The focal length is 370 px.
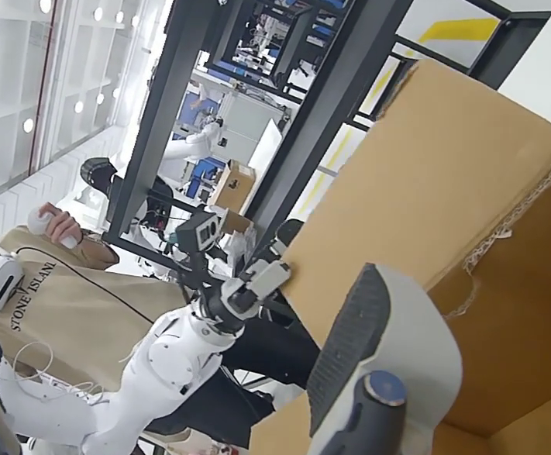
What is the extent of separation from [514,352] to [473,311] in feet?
0.176

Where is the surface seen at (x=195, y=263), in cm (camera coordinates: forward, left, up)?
(47.1, 10.1, -4.9)

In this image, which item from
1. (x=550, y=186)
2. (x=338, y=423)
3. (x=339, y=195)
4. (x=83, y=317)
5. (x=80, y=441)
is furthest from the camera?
(x=83, y=317)

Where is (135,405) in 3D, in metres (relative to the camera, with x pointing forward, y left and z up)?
(0.541, 0.214, -0.282)

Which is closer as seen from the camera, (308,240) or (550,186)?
(550,186)

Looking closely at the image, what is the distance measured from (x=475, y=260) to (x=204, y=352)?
1.132 ft

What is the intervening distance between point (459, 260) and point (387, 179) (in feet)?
0.275

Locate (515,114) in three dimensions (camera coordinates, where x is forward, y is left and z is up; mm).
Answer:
(257, -140, 66)

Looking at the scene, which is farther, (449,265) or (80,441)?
(80,441)

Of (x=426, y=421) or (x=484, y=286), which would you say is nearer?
(x=426, y=421)

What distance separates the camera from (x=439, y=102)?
0.295m

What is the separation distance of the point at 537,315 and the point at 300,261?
187 millimetres

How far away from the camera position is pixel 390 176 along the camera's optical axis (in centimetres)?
32.1

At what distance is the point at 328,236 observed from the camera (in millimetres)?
371

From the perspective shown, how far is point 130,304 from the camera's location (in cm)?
79.0

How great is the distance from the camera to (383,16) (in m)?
0.646

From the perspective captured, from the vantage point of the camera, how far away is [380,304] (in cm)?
9.1

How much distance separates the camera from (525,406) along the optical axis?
0.342 metres

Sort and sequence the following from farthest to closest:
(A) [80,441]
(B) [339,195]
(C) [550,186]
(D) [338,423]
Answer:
(A) [80,441] > (B) [339,195] > (C) [550,186] > (D) [338,423]

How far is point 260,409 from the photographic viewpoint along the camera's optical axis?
0.903 meters

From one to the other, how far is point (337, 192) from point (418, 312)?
0.284 m

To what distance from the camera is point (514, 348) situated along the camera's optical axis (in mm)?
306

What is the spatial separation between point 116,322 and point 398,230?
0.650 meters
